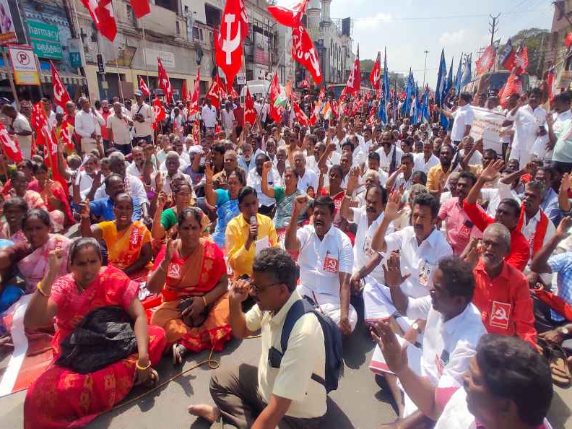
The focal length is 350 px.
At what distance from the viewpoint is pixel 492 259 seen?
2414 mm

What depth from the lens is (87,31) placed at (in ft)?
59.2

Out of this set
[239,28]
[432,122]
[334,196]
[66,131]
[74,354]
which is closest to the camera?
[74,354]

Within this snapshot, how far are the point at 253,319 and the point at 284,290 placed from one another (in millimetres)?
546

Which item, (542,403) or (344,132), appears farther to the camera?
(344,132)

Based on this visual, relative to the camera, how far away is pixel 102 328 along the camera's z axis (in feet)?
8.06

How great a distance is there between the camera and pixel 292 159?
642 cm

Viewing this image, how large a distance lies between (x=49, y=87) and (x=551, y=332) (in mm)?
19594

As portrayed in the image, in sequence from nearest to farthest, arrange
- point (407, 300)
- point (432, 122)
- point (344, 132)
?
point (407, 300) → point (344, 132) → point (432, 122)

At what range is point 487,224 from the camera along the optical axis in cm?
348

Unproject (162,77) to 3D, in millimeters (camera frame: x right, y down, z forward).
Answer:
(-3456, -3831, 9896)

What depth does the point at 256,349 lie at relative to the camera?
3239 millimetres

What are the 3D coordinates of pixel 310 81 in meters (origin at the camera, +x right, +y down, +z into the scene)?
(3.15, -16.56, 43.65)

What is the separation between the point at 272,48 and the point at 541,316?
40.8 meters

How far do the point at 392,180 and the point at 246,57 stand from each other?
106ft

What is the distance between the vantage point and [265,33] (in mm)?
37824

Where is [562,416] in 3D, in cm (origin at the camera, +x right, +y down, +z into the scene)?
(192, 140, 238)

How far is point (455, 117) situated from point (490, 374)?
7.98m

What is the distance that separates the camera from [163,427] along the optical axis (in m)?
2.41

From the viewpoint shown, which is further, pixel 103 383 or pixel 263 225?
pixel 263 225

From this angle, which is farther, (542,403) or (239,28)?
(239,28)

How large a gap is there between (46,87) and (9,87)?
1836 millimetres

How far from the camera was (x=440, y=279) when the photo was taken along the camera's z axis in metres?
2.00
